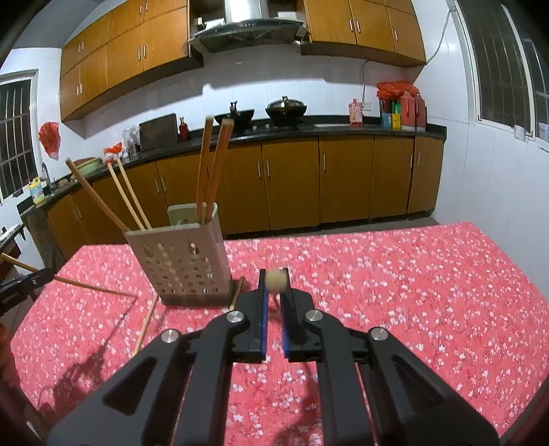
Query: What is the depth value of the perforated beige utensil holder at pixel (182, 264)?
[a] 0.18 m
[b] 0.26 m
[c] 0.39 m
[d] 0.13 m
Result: [b] 0.26 m
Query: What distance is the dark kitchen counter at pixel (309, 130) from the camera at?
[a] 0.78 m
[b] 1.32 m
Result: [b] 1.32 m
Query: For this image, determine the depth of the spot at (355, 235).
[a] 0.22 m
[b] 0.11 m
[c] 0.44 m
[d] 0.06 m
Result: [c] 0.44 m
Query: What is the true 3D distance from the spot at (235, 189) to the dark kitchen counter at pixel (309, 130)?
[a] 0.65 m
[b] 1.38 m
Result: [a] 0.65 m
